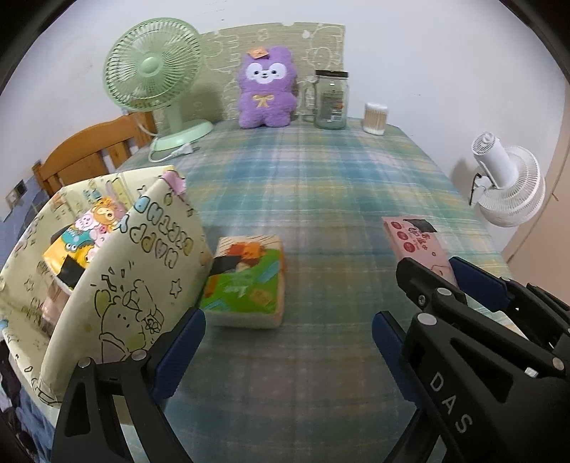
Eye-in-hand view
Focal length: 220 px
How far should the jaws open to grab the colourful tissue pack located at (x=244, y=291)? No need to be exact.
around 55 millimetres

distance camera the colourful tissue pack located at (x=244, y=291)
No need to be exact.
around 140 millimetres

What depth would a depth sensor at the camera report for the purple plush? No need to be exact.
around 370 millimetres

